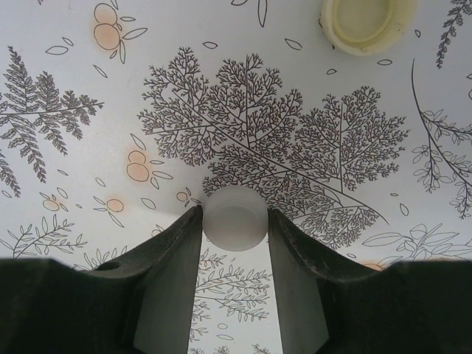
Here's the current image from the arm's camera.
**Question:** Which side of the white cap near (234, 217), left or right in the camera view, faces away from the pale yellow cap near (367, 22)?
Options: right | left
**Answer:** left

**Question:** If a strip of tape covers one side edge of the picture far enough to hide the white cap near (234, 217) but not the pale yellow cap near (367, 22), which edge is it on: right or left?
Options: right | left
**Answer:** left

